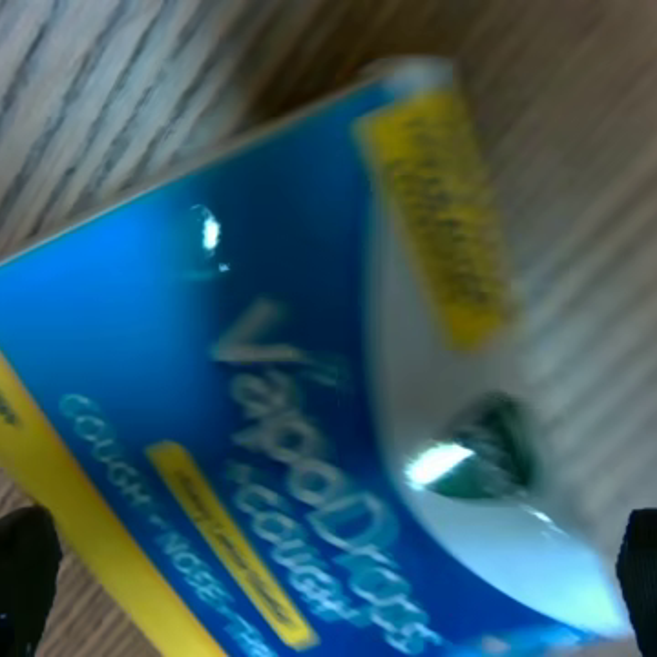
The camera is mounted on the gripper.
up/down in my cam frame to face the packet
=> up
